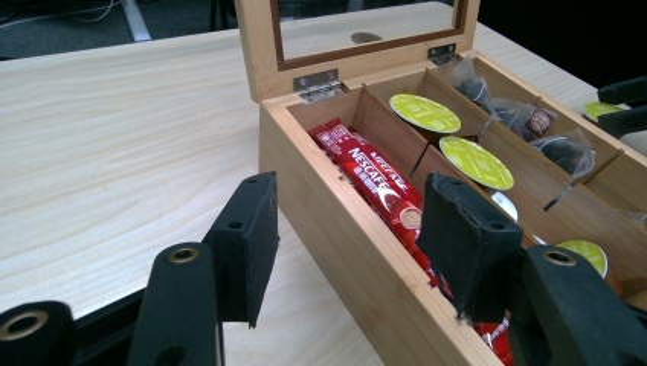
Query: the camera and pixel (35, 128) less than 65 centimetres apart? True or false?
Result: true
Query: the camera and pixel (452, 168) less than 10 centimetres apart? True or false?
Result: false
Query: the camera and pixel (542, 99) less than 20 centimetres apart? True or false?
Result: false
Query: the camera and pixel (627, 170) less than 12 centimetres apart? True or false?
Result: false
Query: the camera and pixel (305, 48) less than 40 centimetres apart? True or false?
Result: true
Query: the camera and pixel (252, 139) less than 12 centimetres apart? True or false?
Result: false
